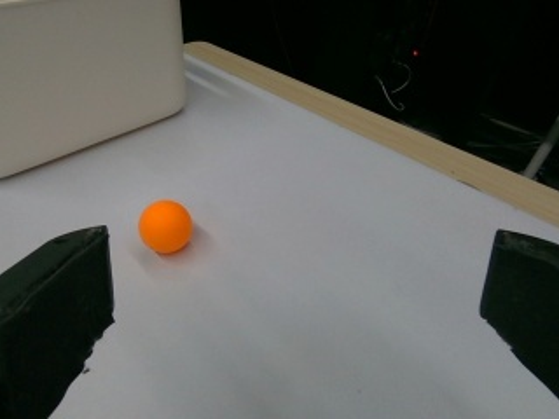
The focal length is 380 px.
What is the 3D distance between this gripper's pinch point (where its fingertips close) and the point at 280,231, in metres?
0.202

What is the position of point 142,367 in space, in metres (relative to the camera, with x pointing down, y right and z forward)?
(0.095, -0.082, 0.222)

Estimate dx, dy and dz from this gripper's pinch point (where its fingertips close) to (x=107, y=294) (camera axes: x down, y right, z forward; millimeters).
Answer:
(10, -36, -40)

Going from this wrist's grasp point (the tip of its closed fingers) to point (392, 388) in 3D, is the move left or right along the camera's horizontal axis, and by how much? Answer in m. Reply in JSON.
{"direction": "right", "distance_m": 0.062}

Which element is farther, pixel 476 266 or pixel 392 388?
pixel 476 266

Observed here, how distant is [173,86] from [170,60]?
0.030 metres

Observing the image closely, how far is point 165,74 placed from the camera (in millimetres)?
404

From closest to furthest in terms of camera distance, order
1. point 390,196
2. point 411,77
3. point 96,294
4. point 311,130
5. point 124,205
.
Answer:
point 96,294, point 124,205, point 390,196, point 311,130, point 411,77

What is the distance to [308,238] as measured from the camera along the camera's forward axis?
310 mm

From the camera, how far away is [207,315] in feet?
0.825

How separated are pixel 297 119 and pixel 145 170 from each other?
0.620ft

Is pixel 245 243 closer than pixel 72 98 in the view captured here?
Yes

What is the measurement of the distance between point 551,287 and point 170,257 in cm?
25.5

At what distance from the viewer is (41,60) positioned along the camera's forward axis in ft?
1.006

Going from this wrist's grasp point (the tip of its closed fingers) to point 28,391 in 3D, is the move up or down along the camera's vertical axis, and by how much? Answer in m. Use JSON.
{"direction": "down", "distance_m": 0.020}

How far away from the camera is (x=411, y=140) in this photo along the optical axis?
470mm

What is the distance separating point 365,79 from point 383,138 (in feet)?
3.942

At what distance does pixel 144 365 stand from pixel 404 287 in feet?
0.600

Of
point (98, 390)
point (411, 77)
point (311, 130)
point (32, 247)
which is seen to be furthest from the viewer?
point (411, 77)

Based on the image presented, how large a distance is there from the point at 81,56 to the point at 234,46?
1.250 metres

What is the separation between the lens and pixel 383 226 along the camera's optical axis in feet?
1.063

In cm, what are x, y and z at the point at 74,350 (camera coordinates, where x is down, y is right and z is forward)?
(2.4, -3.5, 6.2)

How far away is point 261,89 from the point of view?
1.673 ft

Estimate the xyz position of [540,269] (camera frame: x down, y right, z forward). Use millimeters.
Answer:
(11, 48, 72)

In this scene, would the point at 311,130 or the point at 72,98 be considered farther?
the point at 311,130

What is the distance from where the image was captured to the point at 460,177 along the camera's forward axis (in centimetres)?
42.0

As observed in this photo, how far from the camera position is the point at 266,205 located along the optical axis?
0.339m
